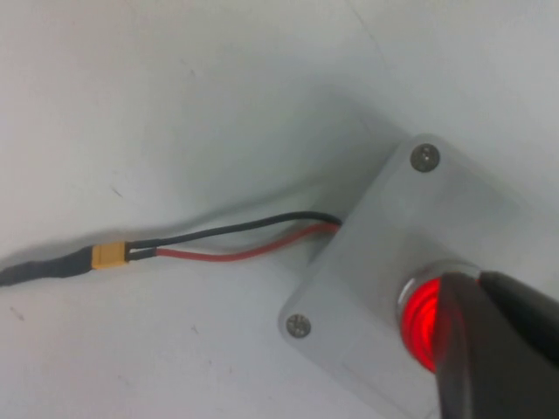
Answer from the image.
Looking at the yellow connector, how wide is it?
Approximately 1.0 cm.
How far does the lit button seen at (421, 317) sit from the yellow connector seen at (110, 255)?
Approximately 14.3 cm.
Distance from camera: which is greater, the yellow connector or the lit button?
The yellow connector.
